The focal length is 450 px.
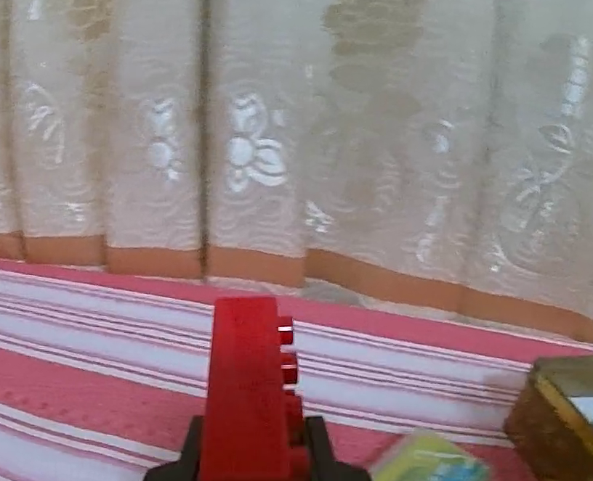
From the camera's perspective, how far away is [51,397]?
223mm

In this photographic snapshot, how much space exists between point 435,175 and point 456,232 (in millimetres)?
57

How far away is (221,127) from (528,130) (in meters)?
0.272

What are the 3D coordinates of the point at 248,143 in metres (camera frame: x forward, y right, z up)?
(0.352, -0.037, 0.079)

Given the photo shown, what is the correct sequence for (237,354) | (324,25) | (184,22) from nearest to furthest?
(237,354)
(184,22)
(324,25)

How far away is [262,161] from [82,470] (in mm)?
264

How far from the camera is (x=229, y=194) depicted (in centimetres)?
37.0

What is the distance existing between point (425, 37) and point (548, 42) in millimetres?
125

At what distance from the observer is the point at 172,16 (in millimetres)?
312

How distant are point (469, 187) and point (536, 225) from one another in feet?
0.282

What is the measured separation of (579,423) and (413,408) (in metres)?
0.114

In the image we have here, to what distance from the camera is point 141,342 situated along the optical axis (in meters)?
0.296

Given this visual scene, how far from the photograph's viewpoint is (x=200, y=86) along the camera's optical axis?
33.8cm

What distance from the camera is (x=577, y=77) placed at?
333 millimetres

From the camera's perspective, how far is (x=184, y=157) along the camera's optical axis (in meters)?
0.362

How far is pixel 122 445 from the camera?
200 mm

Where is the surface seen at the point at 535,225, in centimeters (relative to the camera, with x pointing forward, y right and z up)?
(38.7, 23.1, 2.3)

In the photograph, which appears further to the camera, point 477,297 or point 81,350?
point 477,297

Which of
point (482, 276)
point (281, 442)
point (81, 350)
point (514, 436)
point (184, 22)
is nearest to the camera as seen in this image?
point (281, 442)

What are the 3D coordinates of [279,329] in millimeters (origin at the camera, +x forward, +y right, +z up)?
(121, -5, -25)

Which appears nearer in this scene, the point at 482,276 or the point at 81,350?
the point at 81,350

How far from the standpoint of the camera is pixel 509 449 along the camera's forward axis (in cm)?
24.3

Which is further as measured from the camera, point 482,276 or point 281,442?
point 482,276
